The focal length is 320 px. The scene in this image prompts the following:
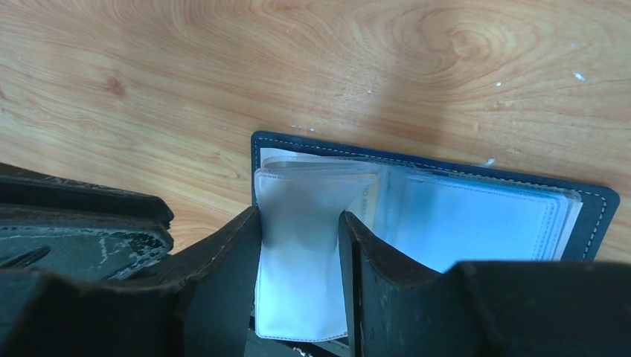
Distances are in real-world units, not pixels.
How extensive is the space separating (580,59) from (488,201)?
0.059 meters

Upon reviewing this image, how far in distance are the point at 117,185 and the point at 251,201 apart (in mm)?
116

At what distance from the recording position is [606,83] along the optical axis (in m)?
0.111

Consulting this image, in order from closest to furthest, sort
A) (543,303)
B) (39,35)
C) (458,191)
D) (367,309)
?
(543,303)
(367,309)
(458,191)
(39,35)

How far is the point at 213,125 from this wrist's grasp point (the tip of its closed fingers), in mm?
76

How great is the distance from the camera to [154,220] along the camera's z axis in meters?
0.117

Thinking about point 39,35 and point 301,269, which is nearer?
point 301,269

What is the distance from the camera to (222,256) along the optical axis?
3.54 inches

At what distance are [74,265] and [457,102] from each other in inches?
6.01

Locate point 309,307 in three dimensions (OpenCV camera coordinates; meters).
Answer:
(-0.001, 0.062, 0.151)

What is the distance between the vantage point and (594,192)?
0.397ft

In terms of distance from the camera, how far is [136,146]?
212mm

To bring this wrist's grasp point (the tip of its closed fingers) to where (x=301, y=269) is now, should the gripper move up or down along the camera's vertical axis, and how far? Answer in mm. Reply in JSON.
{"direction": "down", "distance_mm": 24}

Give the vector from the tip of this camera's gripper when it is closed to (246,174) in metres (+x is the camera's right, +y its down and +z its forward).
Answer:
(-0.032, -0.019, 0.035)

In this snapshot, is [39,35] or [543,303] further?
[39,35]

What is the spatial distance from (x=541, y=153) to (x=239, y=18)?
14.6 cm

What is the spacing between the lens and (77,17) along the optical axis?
19.5cm

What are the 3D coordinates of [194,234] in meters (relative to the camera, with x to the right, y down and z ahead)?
(-0.081, 0.040, 0.218)

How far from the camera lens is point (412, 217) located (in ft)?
0.479

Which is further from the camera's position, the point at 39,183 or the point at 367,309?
the point at 39,183

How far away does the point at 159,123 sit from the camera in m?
0.197

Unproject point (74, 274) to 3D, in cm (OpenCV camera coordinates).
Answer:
(-8.0, 3.3, 10.7)

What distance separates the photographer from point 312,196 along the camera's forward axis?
0.450 feet

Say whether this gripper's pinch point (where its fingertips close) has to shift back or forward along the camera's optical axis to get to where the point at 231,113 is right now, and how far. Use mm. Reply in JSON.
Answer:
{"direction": "forward", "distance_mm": 25}

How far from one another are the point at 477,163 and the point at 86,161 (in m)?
0.261

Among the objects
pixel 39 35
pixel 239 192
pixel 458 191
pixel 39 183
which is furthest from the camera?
pixel 39 35

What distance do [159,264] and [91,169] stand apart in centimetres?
20.1
